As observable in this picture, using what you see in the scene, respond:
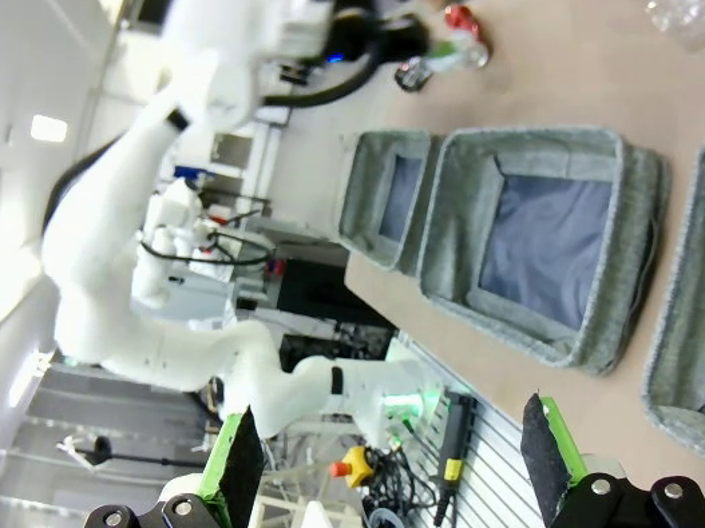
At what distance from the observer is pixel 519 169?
58.6cm

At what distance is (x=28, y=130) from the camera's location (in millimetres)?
3349

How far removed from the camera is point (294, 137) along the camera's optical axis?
18.059 ft

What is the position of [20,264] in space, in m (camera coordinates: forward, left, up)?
(3.690, 2.971, 0.036)

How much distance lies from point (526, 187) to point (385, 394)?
20.73 inches

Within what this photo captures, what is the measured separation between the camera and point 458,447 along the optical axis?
0.804 metres

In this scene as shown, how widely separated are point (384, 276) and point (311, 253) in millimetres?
1327

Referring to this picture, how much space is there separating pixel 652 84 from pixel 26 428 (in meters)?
4.928

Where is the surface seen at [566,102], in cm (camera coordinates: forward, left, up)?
(53.7, -25.9, 20.0)

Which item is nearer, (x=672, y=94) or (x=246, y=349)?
(x=672, y=94)

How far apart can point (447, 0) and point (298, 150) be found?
270.6 cm

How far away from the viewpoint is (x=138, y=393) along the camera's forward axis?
4839 mm

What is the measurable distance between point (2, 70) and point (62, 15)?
45.56 inches

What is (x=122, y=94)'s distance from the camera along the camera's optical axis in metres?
5.043

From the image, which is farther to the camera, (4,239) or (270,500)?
(4,239)

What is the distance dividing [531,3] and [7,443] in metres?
4.775

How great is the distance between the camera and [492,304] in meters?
0.597

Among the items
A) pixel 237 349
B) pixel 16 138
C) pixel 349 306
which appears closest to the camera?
pixel 237 349

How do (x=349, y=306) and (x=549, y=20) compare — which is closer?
(x=549, y=20)

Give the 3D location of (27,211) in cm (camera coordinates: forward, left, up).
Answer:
(367.2, 288.4, 49.7)

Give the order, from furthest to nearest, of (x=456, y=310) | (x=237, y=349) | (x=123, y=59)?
(x=123, y=59), (x=237, y=349), (x=456, y=310)

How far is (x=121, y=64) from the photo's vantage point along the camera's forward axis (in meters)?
4.922

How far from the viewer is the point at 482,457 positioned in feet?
2.537
